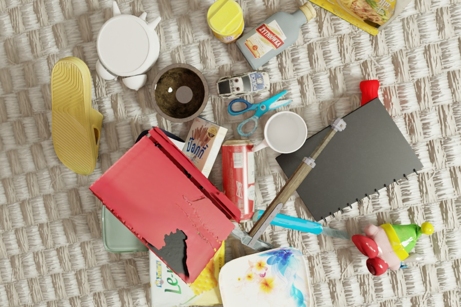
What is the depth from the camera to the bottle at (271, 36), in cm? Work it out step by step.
Opposite edges: (244, 57), (313, 7)
Actual span across the view ≈ 17.2 cm
Apparent span = √((313 - 244)² + (57 - 7)²) = 85 px
Focal length ≈ 410 px
Depth = focal length × actual span / apparent span = 410 × 17.2 / 85 = 83.0 cm
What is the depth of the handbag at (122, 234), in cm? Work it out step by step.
Opposite edges: (102, 205), (147, 250)
Actual span across the view ≈ 14.0 cm
Apparent span = √((147 - 102)² + (250 - 205)²) = 64 px
Depth = focal length × actual span / apparent span = 410 × 14.0 / 64 = 89.7 cm
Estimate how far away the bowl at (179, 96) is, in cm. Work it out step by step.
Opposite edges: (179, 63), (179, 122)
Actual span across the view ≈ 12.6 cm
Apparent span = 122 - 63 = 59 px
Depth = focal length × actual span / apparent span = 410 × 12.6 / 59 = 87.6 cm
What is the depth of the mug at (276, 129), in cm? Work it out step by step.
Opposite edges: (252, 150), (304, 120)
Actual span across the view ≈ 12.1 cm
Apparent span = √((304 - 252)² + (150 - 120)²) = 60 px
Depth = focal length × actual span / apparent span = 410 × 12.1 / 60 = 82.7 cm
